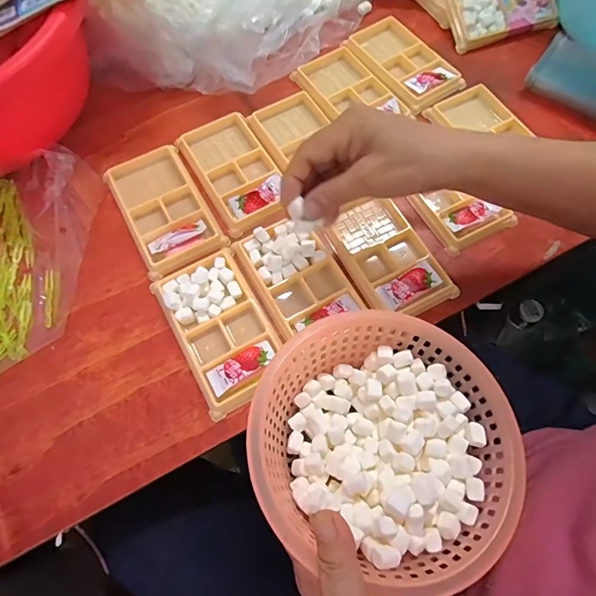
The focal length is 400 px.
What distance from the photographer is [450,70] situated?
457mm

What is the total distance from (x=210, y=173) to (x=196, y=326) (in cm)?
16.3

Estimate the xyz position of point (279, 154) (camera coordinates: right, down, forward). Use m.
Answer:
(-0.020, -0.151, 0.418)

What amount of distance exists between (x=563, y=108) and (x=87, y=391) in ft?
1.842

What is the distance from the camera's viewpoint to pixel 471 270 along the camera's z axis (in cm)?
37.8

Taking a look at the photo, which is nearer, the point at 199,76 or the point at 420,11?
the point at 199,76

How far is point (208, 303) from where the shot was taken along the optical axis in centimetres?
34.8

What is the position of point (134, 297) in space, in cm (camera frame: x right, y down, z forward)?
(-15.1, -0.1, 36.8)

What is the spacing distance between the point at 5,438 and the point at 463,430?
1.156 ft

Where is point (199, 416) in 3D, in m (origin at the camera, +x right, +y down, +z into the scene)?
(-0.080, 0.097, 0.327)

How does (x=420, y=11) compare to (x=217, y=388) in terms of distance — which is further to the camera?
(x=420, y=11)

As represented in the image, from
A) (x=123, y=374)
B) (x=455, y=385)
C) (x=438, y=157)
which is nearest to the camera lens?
(x=438, y=157)

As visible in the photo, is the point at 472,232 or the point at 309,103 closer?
the point at 472,232

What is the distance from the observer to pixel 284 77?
461 mm

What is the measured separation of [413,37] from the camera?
48.0cm

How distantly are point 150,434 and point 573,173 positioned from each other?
1.200 ft

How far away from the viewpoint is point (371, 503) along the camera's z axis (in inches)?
10.64

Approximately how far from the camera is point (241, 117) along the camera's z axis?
0.435 meters

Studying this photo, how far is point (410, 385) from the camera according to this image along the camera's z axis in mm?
294

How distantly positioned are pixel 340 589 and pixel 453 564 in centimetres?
7.4

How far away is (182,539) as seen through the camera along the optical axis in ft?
1.265

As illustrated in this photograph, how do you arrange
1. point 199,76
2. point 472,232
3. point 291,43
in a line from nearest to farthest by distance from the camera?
point 472,232 < point 199,76 < point 291,43

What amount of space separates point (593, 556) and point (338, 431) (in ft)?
0.508
